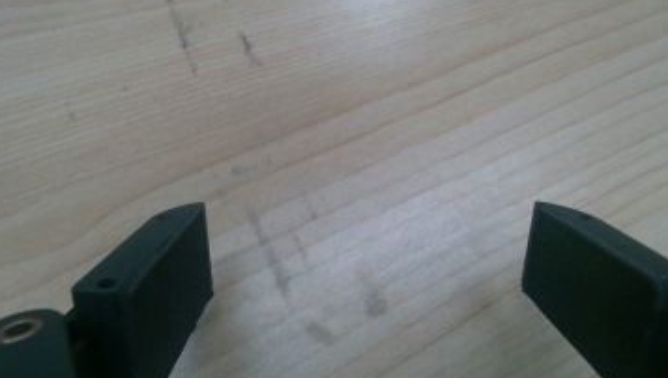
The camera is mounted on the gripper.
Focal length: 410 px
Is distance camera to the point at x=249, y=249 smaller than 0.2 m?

Yes.

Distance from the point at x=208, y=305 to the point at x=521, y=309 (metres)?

0.086 m.

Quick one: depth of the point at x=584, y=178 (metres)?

0.133 m.

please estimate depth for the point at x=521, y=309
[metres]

0.112 m.

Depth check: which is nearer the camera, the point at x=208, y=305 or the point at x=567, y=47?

The point at x=208, y=305.

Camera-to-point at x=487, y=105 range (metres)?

0.145 m.

